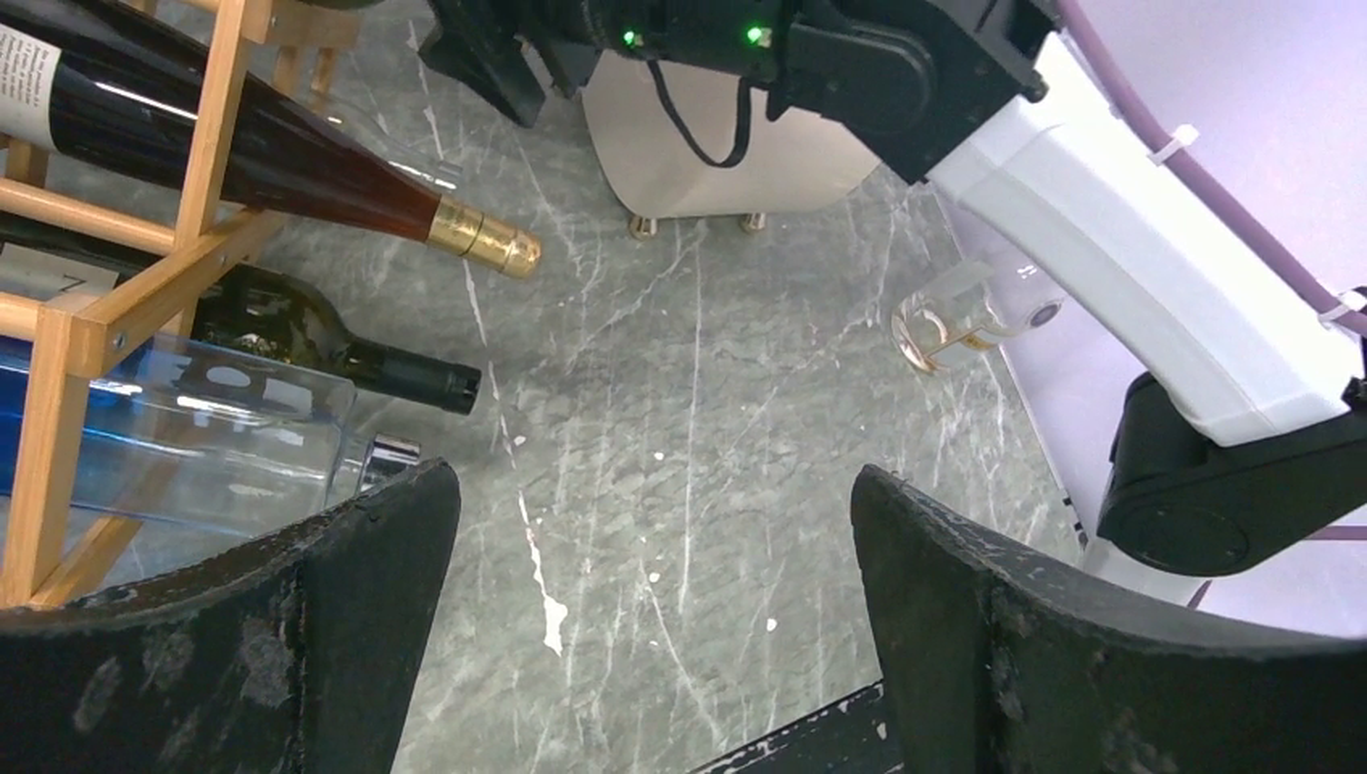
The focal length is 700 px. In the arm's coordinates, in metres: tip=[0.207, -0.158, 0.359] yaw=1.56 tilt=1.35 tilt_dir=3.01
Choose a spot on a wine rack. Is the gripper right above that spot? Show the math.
Wine rack: at (62, 423)
Spot straight below the gripper: (407, 626)
Gap right in the image ≈ -0.141 m
Gap up in the image ≈ 0.033 m
Image right, in the arm's axes = (cos(yaw), sin(yaw)) = (cos(1.56), sin(1.56)) = (0.011, 1.000)
Image up, in the arm's axes = (-sin(yaw), cos(yaw)) = (-1.000, 0.011)
Move = gap right × image right + gap up × image up = -0.141 × (0.011, 1.000) + 0.033 × (-1.000, 0.011) = (-0.035, -0.141) m
New position = tip + move = (0.207, -0.158) + (-0.035, -0.141) = (0.172, -0.299) m
Distance to move = √((-0.035)² + (-0.141)²) = 0.145 m
Lined up (within 0.02 m)? 0.145 ≥ 0.02, so no
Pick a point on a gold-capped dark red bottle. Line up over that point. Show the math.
Gold-capped dark red bottle: at (323, 186)
Spot straight below the gripper: (407, 626)
Gap right in the image ≈ -0.096 m
Gap up in the image ≈ 0.193 m
Image right, in the arm's axes = (cos(yaw), sin(yaw)) = (cos(1.56), sin(1.56)) = (0.011, 1.000)
Image up, in the arm's axes = (-sin(yaw), cos(yaw)) = (-1.000, 0.011)
Move = gap right × image right + gap up × image up = -0.096 × (0.011, 1.000) + 0.193 × (-1.000, 0.011) = (-0.194, -0.094) m
New position = tip + move = (0.207, -0.158) + (-0.194, -0.094) = (0.013, -0.252) m
Distance to move = √((-0.194)² + (-0.094)²) = 0.216 m
Already lined up (within 0.02 m)? 0.216 ≥ 0.02, so no
